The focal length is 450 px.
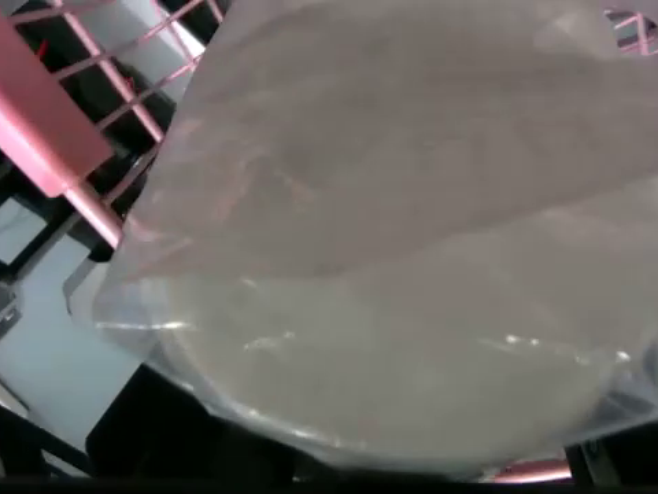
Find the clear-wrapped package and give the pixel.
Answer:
(413, 275)

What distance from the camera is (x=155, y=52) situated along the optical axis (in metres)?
0.61

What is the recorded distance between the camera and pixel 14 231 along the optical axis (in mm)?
940

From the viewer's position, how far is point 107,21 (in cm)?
59.2

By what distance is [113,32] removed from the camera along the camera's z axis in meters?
0.60
